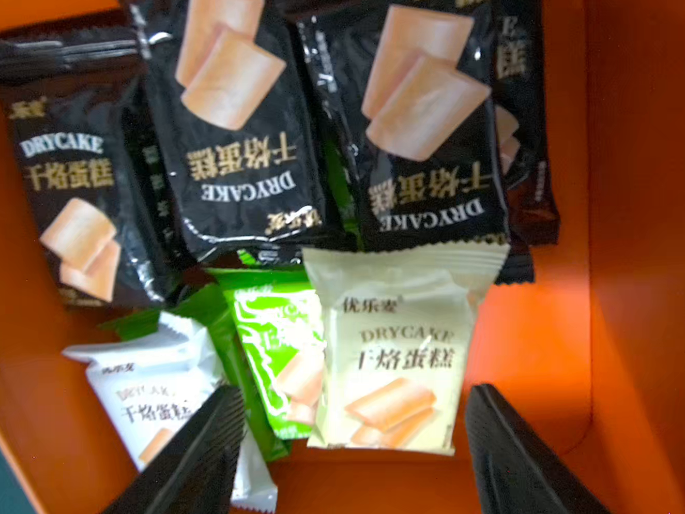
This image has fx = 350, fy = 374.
Which direction, right or left, do you sweep the green packet at pixel column 207, row 307 to get it farther from the gripper, as the camera sees it? left
In an unaltered print of this photo, which half, right or left, should you tell a friend to check for the green packet at pixel column 207, row 307? left
